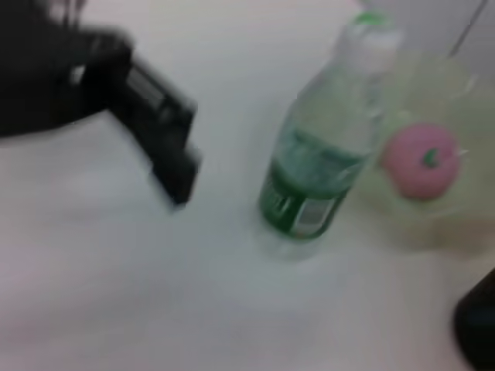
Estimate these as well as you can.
**Any idea how wide the bottle at column 323, row 148 is in inches?**
2.2 inches

**How much distance separates the camera from the bottle at column 323, row 148 in inches?**
11.1 inches

